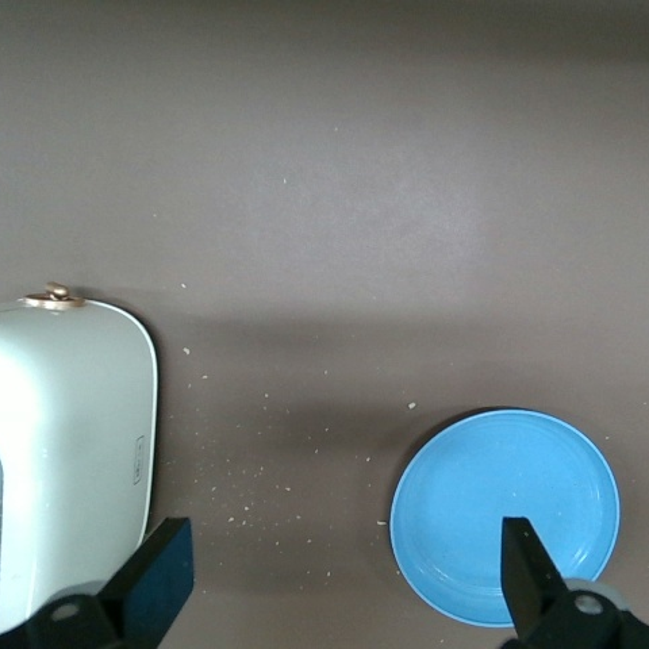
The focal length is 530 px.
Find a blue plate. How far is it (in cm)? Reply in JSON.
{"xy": [502, 463], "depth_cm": 45.7}
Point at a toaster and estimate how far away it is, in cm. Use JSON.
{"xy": [50, 372], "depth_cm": 29.7}
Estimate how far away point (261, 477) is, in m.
0.458
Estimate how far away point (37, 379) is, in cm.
28.7
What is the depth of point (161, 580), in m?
0.129
